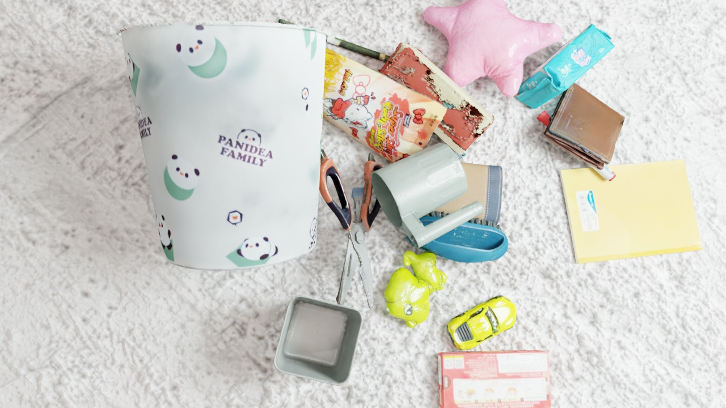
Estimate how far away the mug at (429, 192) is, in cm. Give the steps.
Edge pixels: (384, 212), (465, 173)
True size ≈ 11.9 cm
Apparent size = √((465 − 384)² + (212 − 173)²) = 90 px
Focal length ≈ 520 px
Depth = focal length × true size / apparent size = 520 × 11.9 / 90 = 68.8 cm
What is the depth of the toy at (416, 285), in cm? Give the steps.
Edge pixels: (433, 253), (397, 318)
True size ≈ 10.3 cm
Apparent size = √((433 − 397)² + (318 − 253)²) = 74 px
Depth = focal length × true size / apparent size = 520 × 10.3 / 74 = 72.4 cm
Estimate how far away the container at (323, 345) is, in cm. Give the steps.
Edge pixels: (327, 302), (309, 378)
True size ≈ 9.8 cm
Apparent size = √((327 − 309)² + (378 − 302)²) = 78 px
Depth = focal length × true size / apparent size = 520 × 9.8 / 78 = 65.3 cm
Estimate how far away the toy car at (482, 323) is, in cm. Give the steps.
Edge pixels: (451, 339), (514, 305)
True size ≈ 10.0 cm
Apparent size = √((514 − 451)² + (339 − 305)²) = 72 px
Depth = focal length × true size / apparent size = 520 × 10.0 / 72 = 72.2 cm
